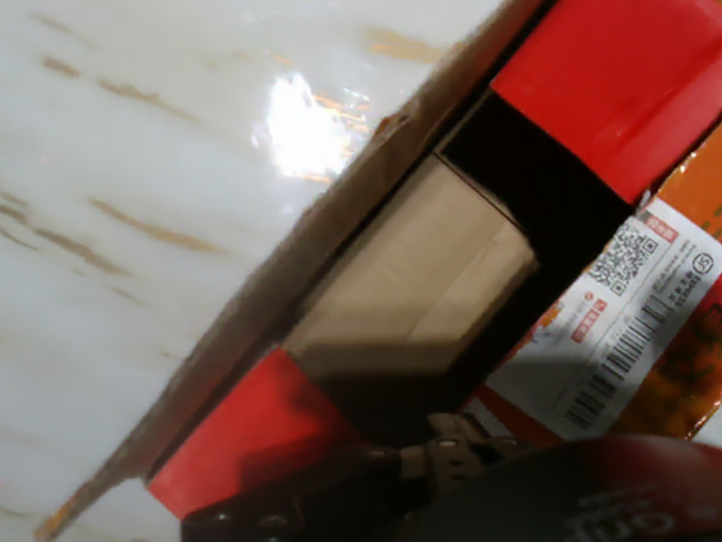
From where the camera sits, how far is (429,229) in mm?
345

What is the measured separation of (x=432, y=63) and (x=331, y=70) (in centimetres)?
5.1

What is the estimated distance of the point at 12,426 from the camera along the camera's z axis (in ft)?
1.11

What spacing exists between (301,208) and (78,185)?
111mm

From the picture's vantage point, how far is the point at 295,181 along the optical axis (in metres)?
0.34

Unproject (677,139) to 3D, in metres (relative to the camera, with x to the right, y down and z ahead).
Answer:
(0.096, -0.040, 0.211)

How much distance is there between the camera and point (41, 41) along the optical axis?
331 mm

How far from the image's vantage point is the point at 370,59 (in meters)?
0.34

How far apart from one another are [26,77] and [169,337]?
0.15 meters

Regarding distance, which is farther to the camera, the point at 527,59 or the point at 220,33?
the point at 220,33

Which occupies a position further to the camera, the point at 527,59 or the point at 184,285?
the point at 184,285

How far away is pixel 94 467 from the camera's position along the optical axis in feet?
1.12

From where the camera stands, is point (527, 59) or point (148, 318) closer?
point (527, 59)

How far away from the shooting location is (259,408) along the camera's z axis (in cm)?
20.3

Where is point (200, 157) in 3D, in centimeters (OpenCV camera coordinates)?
(-8.0, -5.7, 33.9)

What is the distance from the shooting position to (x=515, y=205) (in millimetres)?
346

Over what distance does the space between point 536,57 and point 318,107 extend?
14.4 cm

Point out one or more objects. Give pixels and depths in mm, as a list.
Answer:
- pale label strip [615,325]: 200 mm
